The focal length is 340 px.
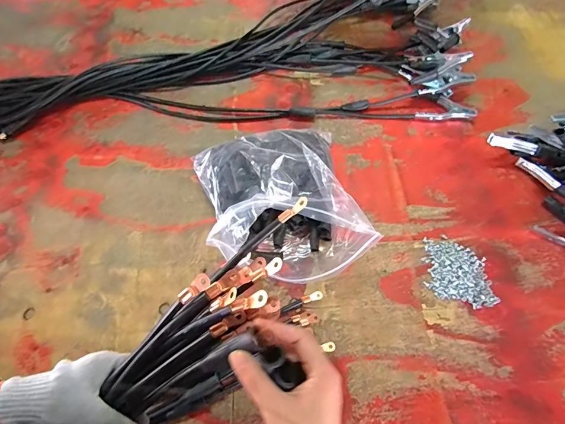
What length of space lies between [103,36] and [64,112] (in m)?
0.31

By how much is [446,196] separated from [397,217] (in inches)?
4.47

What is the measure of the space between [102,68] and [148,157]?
0.28 m

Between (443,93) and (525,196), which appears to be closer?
(525,196)

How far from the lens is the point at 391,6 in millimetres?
931

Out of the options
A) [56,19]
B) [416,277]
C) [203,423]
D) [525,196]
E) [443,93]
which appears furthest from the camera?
[56,19]

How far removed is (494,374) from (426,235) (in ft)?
0.81

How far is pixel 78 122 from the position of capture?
81.2 cm

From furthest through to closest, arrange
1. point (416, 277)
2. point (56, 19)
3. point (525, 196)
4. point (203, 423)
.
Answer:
point (56, 19), point (525, 196), point (416, 277), point (203, 423)

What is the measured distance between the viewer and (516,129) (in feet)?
2.42

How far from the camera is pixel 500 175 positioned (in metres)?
0.70

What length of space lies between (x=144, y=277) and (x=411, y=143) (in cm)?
62.3

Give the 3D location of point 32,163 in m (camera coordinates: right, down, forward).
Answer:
(-0.563, -0.110, 0.757)

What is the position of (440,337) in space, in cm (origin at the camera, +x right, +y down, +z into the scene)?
(26.3, 21.0, 56.0)

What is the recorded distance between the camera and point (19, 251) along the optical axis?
0.65 meters

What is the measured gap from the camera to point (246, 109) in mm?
792

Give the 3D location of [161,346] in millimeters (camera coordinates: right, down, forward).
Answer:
(-120, 133, 334)

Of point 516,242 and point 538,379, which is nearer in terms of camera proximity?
point 538,379

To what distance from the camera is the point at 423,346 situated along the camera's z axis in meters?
0.56

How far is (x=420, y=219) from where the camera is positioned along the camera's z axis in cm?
65.6

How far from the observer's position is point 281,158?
22.80 inches

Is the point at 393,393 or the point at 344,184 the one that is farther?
the point at 344,184

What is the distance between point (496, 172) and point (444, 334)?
0.36 metres
